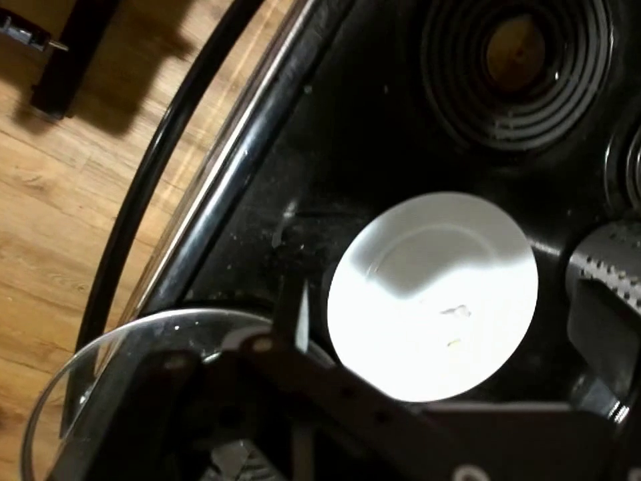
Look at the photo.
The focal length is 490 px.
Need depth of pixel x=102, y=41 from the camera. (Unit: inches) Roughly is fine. 47 inches.
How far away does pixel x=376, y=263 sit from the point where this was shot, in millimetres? 466 millimetres.
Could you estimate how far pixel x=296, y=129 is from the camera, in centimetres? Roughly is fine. 43 centimetres.
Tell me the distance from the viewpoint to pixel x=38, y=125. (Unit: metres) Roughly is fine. 1.23 metres.
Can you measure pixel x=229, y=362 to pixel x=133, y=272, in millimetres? 1352 millimetres.
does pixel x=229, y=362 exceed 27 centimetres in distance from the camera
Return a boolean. False
